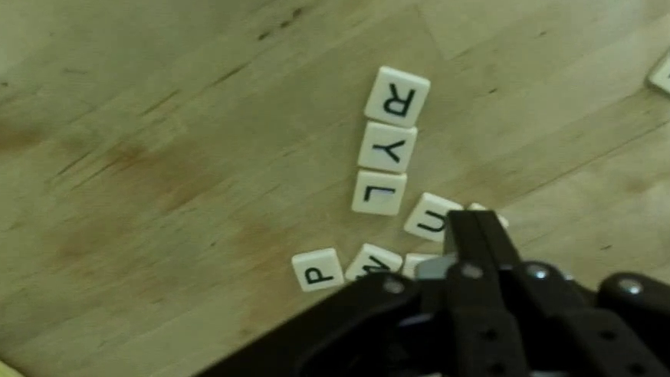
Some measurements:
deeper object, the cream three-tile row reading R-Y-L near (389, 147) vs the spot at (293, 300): the spot at (293, 300)
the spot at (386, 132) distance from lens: 202 millimetres
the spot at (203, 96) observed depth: 198 millimetres
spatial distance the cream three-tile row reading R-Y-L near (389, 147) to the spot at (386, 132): 6 millimetres
